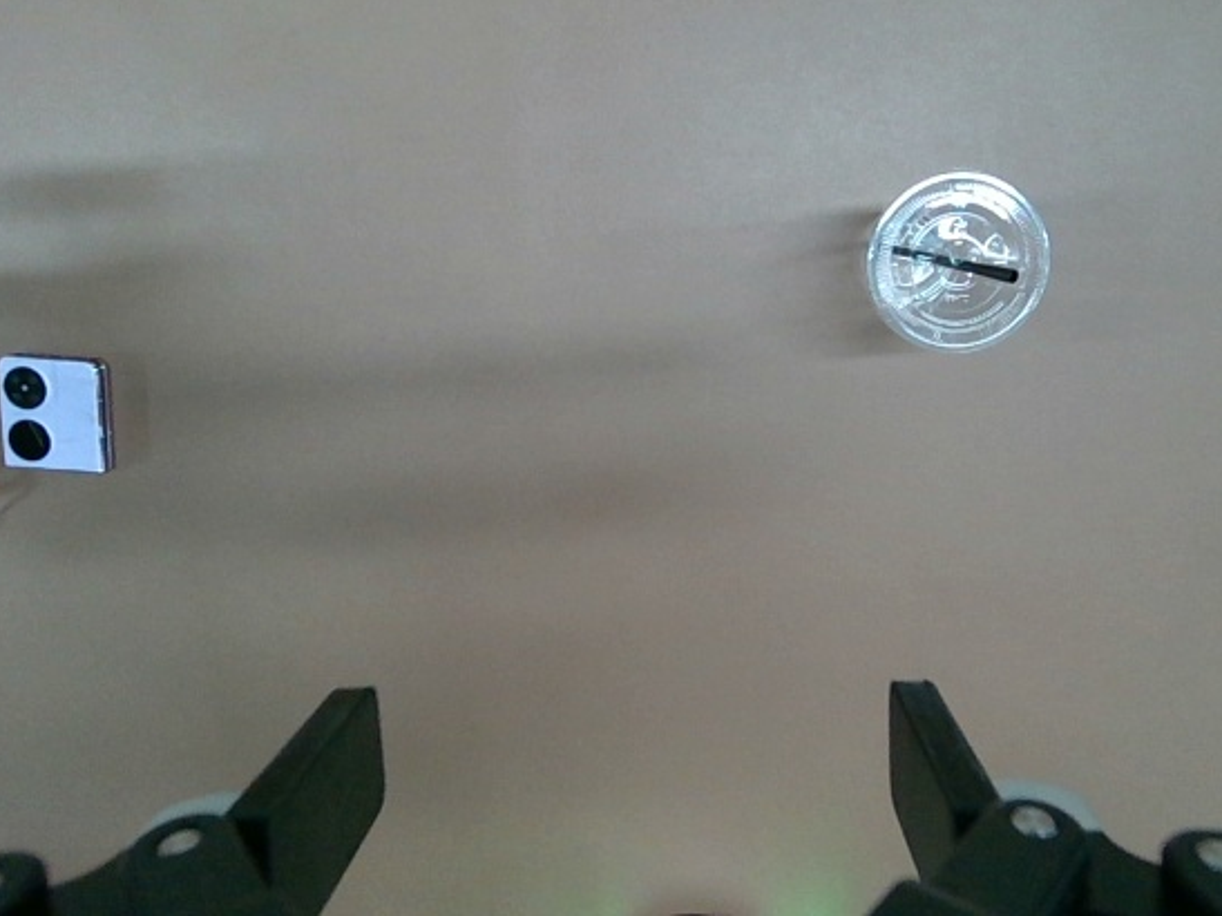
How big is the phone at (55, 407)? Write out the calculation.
True size ≈ 8.6 cm
Edges: (55, 356), (55, 470)
Size in pixels = 470 - 356 = 114 px
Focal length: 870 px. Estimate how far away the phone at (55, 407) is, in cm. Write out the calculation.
Distance from the camera = focal length · true size / size in pixels = 870 · 8.6 / 114 = 65.6 cm
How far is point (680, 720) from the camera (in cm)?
67.0
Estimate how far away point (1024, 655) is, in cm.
64.9
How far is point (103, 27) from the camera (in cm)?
59.8
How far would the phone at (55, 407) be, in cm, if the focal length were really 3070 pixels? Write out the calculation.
Distance from the camera = focal length · true size / size in pixels = 3070 · 8.6 / 114 = 231.6 cm
